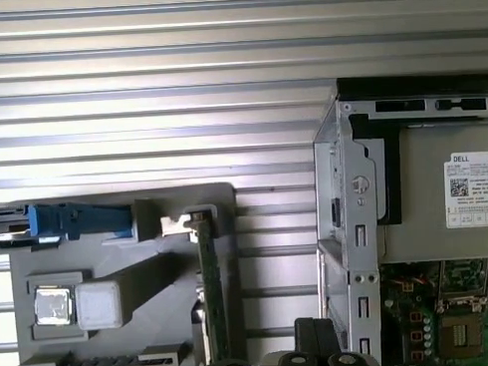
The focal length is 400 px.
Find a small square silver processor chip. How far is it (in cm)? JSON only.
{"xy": [52, 304], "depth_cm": 35.9}
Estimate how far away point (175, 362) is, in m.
0.35
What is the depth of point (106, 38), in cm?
37.2
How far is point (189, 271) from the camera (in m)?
0.37
